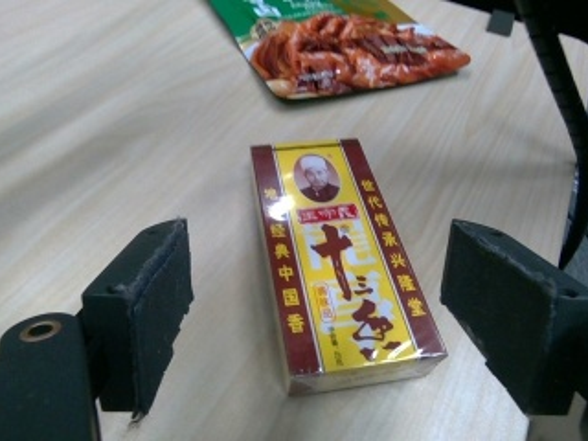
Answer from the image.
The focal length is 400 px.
In this image, the depth of the green-and-red flat food packet located at (x=333, y=43) is roughly 30 cm.
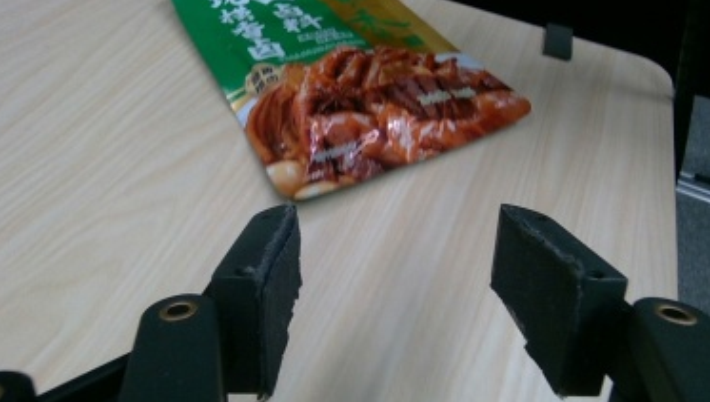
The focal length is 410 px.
In this image, the depth of the pouch located at (x=358, y=103) is roughly 23 cm.
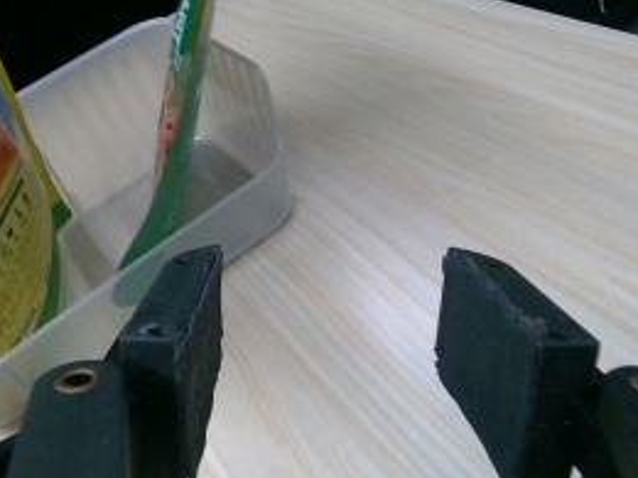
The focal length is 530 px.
In this image, the depth of the counter located at (x=545, y=111) is roughly 34 cm.
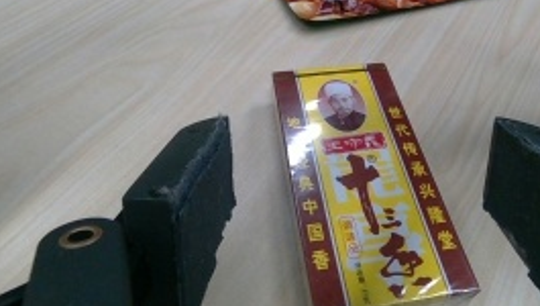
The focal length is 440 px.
In this image, the depth of the box located at (x=363, y=198) is roughly 17 cm.
